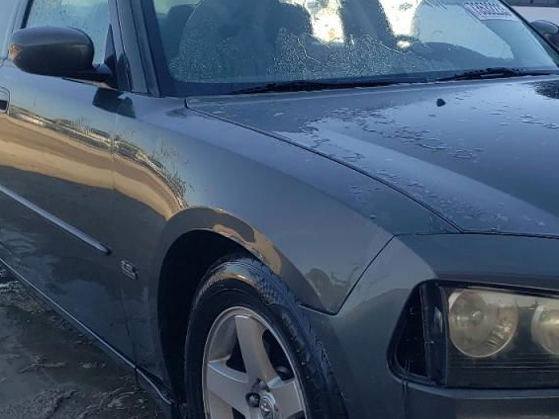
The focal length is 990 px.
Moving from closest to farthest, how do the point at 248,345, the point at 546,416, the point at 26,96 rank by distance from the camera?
the point at 546,416 → the point at 248,345 → the point at 26,96

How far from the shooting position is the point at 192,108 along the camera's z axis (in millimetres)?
2827

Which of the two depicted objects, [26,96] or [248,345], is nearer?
[248,345]

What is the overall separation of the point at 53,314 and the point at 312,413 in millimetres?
2781

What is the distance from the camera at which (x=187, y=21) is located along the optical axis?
316 cm

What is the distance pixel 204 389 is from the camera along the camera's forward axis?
270 cm

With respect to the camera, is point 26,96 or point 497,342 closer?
point 497,342

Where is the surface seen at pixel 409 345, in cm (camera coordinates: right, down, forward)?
(25, 27, 192)

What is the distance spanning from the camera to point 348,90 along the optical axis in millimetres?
2999

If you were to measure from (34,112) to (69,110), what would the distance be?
0.35 m

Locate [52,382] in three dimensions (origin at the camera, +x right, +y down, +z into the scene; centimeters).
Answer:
(-85, 66, 383)

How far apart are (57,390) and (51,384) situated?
0.23 feet

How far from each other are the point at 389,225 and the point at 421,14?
1.72 m

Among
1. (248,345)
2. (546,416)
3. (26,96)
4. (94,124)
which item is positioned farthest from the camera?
(26,96)

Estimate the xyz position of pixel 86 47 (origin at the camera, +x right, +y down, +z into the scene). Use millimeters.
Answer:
(-580, -490, 3100)

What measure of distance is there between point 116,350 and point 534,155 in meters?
1.57

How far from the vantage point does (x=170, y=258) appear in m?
2.72

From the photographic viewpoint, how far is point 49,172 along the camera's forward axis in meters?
3.48

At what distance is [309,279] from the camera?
6.95 feet

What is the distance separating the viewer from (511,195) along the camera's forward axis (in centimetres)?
208

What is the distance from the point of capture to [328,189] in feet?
7.09

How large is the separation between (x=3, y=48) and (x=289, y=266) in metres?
2.51

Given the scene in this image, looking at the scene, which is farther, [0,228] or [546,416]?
[0,228]
